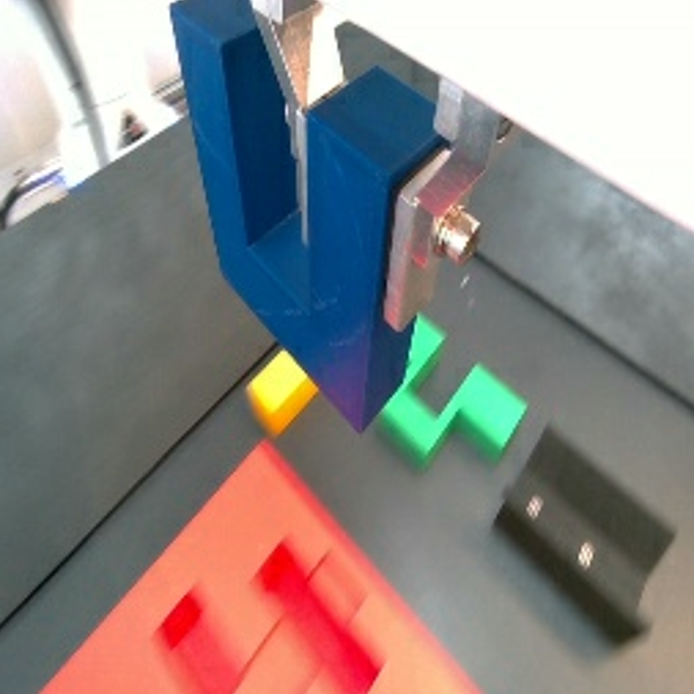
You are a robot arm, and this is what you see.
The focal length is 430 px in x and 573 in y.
the surface at [536, 201] range from camera - 54.1 cm
camera depth of the surface at [366, 171] - 11.8 cm
the surface at [20, 344] z-depth - 35.9 cm
shallower of the surface at [382, 610] and the surface at [223, 437] - the surface at [382, 610]
